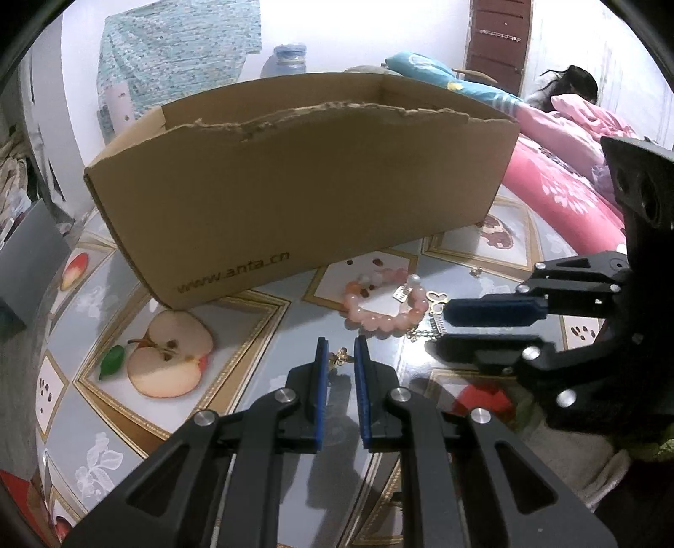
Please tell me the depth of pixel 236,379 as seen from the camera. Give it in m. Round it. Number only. 0.13
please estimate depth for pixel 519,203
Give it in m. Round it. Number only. 0.25
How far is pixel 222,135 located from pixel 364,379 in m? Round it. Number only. 0.11
